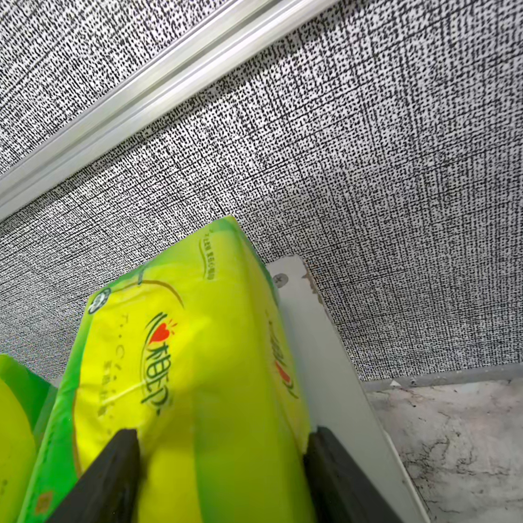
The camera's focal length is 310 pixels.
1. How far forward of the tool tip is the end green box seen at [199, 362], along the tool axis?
Approx. 1.2 cm.
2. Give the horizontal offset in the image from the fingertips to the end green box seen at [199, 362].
Left by 0.8 cm.
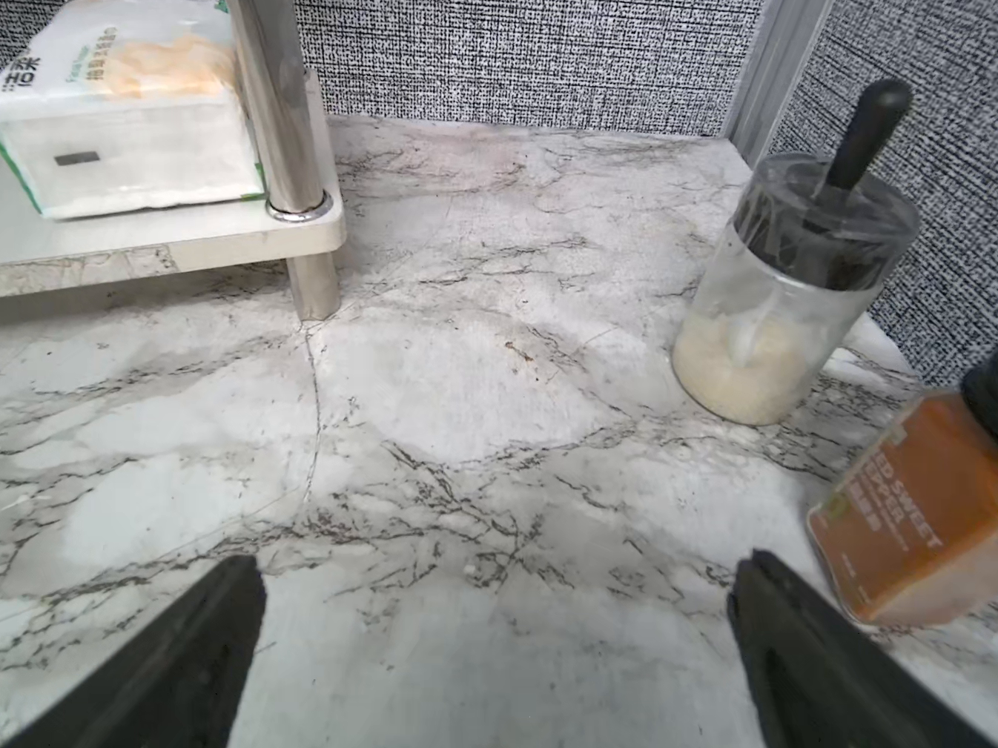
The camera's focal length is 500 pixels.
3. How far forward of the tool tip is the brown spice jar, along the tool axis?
Approx. 4.0 cm.
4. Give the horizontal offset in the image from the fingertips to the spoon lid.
Right by 12.1 cm.
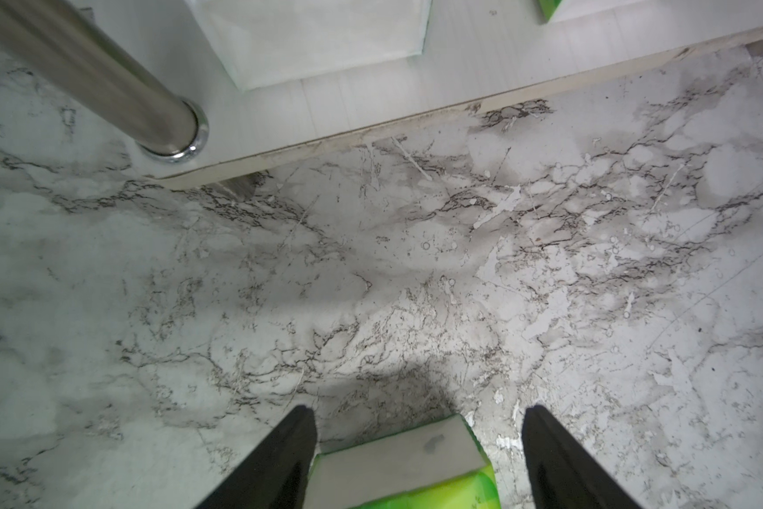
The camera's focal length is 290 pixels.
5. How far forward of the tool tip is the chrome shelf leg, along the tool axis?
Approx. 4.1 cm.
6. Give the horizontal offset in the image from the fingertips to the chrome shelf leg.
Left by 9.6 cm.
